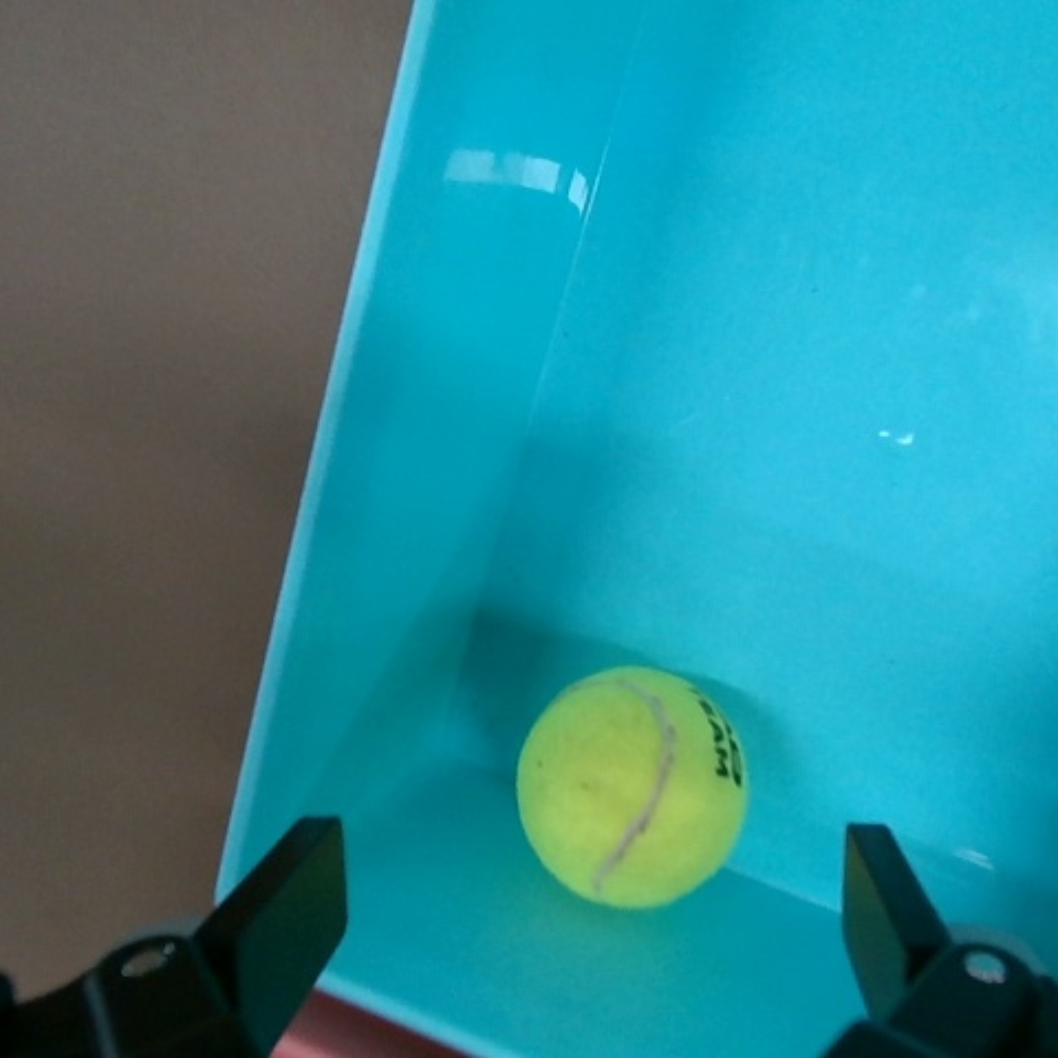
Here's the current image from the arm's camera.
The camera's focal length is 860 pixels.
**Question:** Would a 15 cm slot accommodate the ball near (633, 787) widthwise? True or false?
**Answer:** true

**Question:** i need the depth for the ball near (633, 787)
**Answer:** ~8 in

